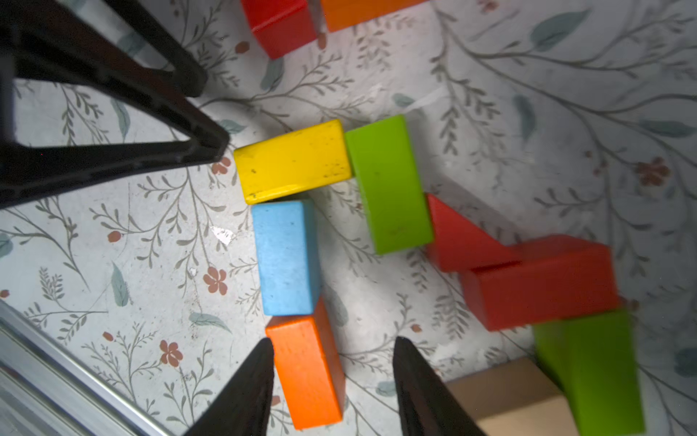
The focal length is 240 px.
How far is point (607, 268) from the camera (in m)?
0.114
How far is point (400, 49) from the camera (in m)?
0.141
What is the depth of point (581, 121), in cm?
13.5
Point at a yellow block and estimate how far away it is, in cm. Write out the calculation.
Position in the image: (301, 161)
Endpoints: (239, 177), (346, 148)
Apparent size = √((346 − 239)² + (177 − 148)²) = 111 px
Physical size ≈ 5.7 cm
Depth = focal length × physical size / apparent size = 240 × 5.7 / 111 = 12.3 cm
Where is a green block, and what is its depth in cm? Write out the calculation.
Position in the image: (395, 208)
Endpoints: (360, 192), (418, 177)
Apparent size = √((418 − 360)² + (192 − 177)²) = 60 px
Physical size ≈ 2.9 cm
Depth = focal length × physical size / apparent size = 240 × 2.9 / 60 = 11.6 cm
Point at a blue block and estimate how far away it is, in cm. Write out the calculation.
Position in the image: (284, 220)
Endpoints: (282, 201), (292, 314)
Apparent size = √((292 − 282)² + (314 − 201)²) = 113 px
Physical size ≈ 5.7 cm
Depth = focal length × physical size / apparent size = 240 × 5.7 / 113 = 12.1 cm
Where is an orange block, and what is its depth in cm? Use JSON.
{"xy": [306, 356], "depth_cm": 13.3}
